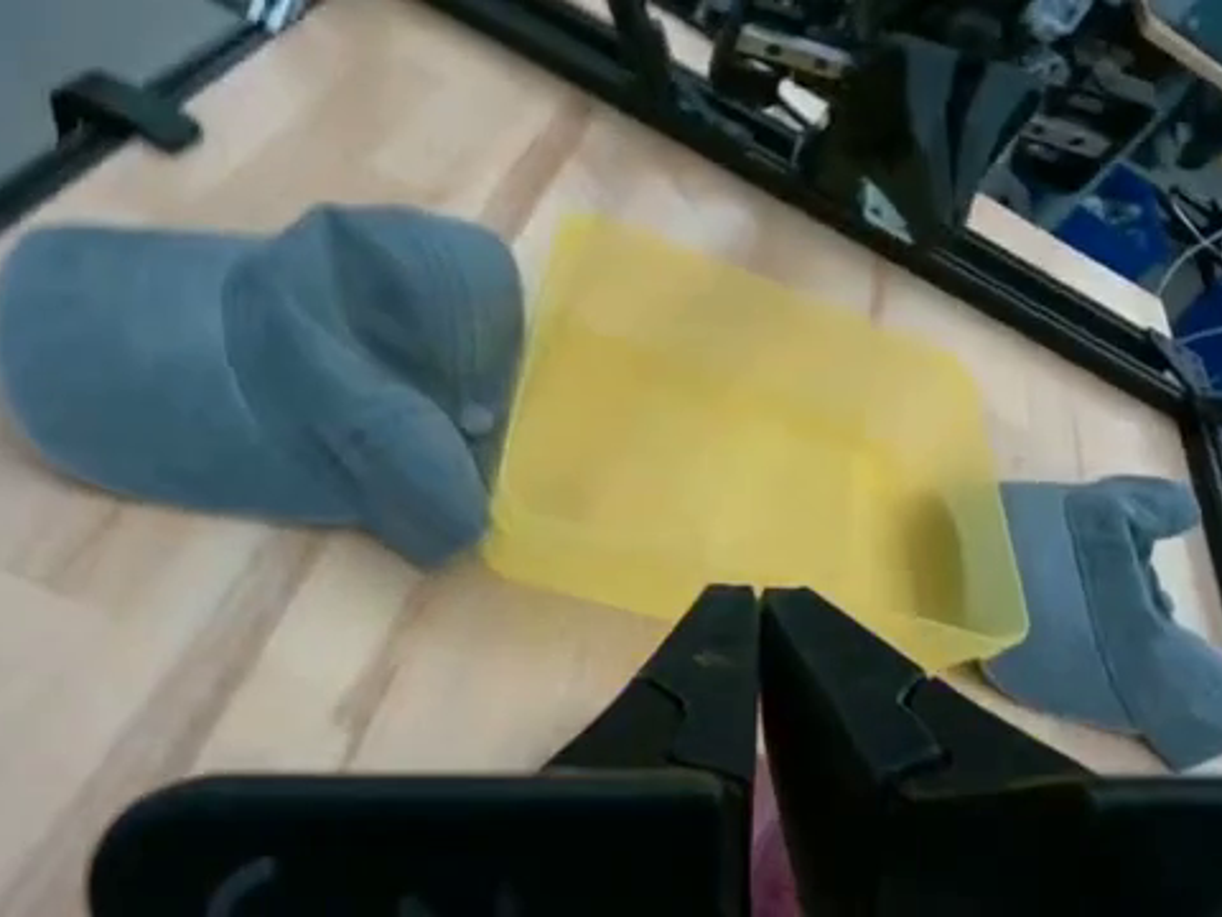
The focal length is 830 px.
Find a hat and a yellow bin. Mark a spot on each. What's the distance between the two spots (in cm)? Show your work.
Hat: pixel (245, 373), depth ≈ 30.4 cm
Yellow bin: pixel (749, 447), depth ≈ 44.7 cm
Gap in the image plane ≈ 20.0 cm
Depth gap = 44.7 − 30.4 = 14.3 cm
Distance = √(gap in the image plane² + depth gap²) = √(20.0² + 14.3²) = 24.6 cm
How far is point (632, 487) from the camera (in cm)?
40.3
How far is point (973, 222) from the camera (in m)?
0.671
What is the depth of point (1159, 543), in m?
0.551
